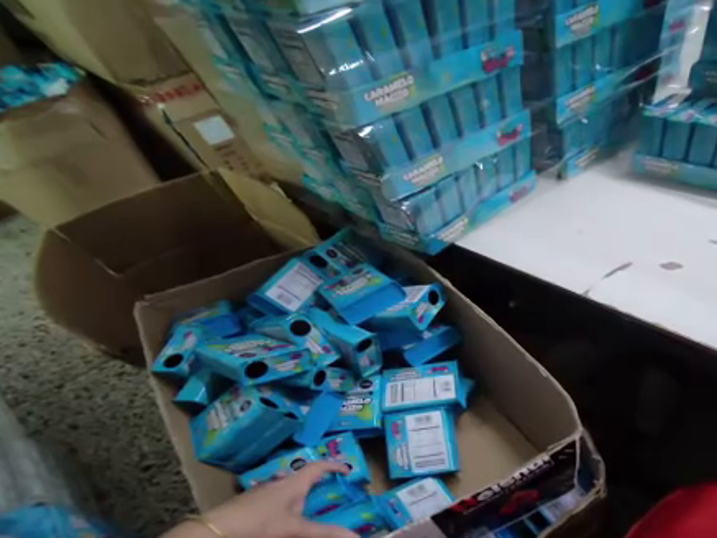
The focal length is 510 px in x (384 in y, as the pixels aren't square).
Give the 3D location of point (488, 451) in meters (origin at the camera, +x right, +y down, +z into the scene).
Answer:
(0.150, 0.285, 0.551)

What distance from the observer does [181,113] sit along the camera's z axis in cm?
209.7

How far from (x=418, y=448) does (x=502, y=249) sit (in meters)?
0.321

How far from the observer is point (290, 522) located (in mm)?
369

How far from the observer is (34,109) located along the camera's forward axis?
191.7 cm

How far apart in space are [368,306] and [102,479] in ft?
3.792

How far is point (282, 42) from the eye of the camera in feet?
1.608

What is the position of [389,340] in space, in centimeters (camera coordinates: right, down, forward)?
(4.0, 11.9, 64.9)

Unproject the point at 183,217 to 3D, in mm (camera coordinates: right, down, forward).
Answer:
(-366, -132, 1338)

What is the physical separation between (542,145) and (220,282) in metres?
0.495

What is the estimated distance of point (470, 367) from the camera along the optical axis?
24.47 inches

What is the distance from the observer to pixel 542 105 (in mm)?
625

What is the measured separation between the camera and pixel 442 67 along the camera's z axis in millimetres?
515

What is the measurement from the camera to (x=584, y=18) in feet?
1.849

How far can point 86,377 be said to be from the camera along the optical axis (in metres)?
1.723

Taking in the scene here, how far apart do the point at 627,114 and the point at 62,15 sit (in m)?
1.702
